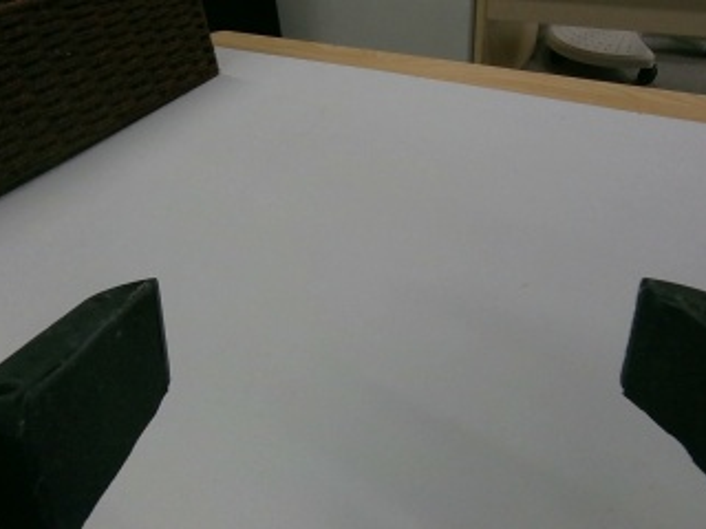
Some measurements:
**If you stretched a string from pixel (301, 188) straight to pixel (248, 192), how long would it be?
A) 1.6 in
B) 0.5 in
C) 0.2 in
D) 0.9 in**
A

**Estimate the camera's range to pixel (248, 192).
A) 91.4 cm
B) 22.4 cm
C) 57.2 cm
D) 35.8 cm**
D

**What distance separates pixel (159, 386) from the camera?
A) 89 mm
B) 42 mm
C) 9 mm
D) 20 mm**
A

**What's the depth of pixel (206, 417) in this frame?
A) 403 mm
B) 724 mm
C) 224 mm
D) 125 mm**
C

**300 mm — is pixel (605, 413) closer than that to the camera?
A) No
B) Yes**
B

